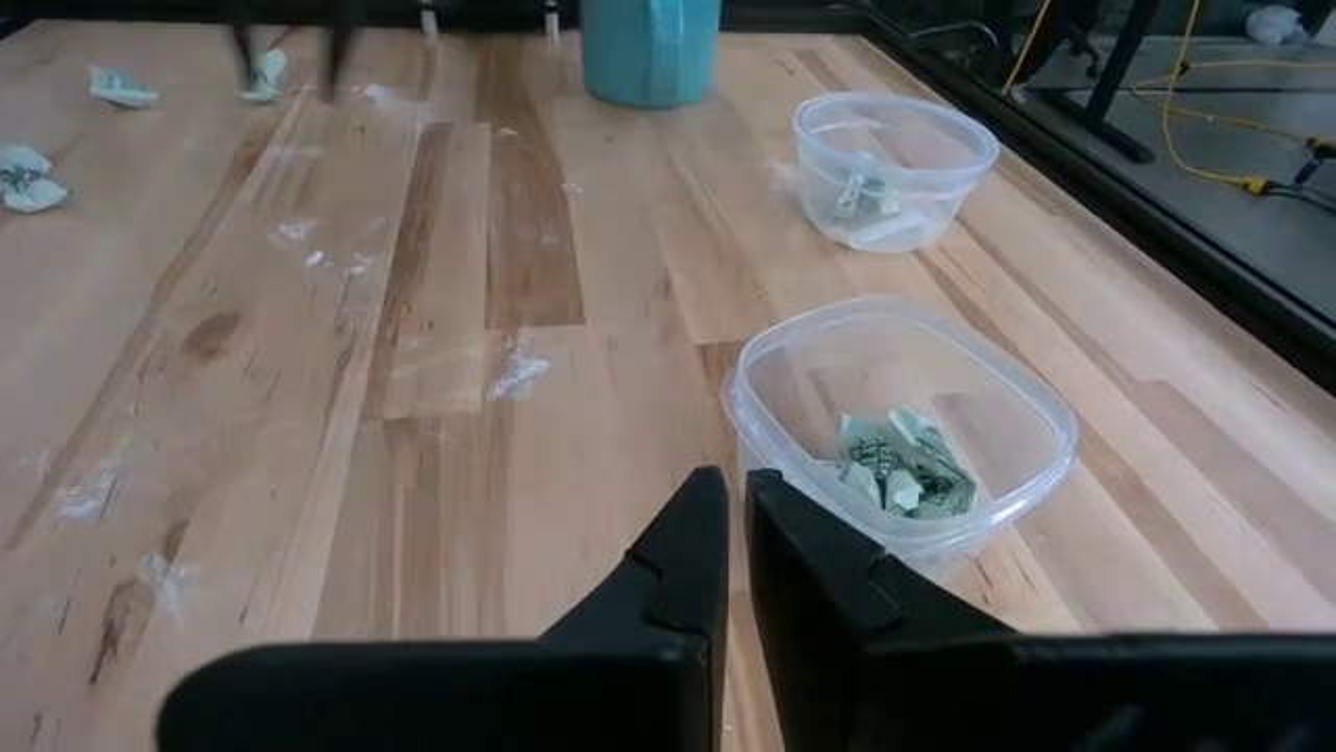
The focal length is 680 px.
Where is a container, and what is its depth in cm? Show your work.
Position in the image: (861, 159)
Endpoints: (800, 172), (986, 172)
Size in pixels = 986 - 800 = 186 px
Real size ≈ 9.0 cm
Distance from the camera = focal length × real size / size in pixels = 680 × 9.0 / 186 = 32.9 cm
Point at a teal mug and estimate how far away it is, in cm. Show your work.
Position in the image: (652, 38)
Endpoints: (583, 54), (714, 54)
Size in pixels = 714 - 583 = 131 px
Real size ≈ 9.5 cm
Distance from the camera = focal length × real size / size in pixels = 680 × 9.5 / 131 = 49.3 cm
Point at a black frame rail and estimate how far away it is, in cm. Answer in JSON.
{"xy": [1226, 280], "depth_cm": 34.1}
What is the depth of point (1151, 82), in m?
3.08
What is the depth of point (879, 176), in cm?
32.4
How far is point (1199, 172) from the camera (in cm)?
244.2
